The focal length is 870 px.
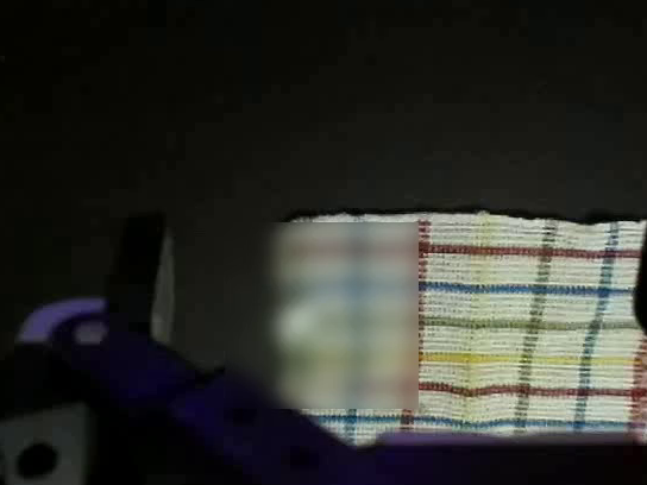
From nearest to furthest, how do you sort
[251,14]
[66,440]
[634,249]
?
[66,440], [251,14], [634,249]

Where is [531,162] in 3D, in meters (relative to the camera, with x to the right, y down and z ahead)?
(0.139, -0.055, 0.601)

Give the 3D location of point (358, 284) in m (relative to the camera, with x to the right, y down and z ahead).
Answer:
(0.024, 0.029, 0.629)

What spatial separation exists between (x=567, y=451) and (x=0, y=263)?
57.9 centimetres

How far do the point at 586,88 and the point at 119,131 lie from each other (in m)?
0.312

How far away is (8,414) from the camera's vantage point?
11.0cm

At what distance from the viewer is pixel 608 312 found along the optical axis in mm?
647

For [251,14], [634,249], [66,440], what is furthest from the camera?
[634,249]

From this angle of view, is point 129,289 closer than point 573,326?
Yes

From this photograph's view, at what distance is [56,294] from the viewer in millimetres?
629

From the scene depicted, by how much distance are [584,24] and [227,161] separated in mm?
248

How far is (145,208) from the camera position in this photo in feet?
1.985

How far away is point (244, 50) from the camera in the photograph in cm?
56.3

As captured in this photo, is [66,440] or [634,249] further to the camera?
[634,249]

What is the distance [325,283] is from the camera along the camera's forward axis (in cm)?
62.8

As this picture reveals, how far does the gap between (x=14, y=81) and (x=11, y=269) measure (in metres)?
0.140

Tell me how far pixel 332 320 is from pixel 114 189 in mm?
182

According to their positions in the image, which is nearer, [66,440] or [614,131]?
[66,440]

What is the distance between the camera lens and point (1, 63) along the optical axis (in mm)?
560

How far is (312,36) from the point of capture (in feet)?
1.841

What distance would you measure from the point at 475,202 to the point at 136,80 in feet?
0.807

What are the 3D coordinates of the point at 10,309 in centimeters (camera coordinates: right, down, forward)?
(-23.2, 5.0, 63.3)

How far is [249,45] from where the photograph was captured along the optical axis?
1.842 feet
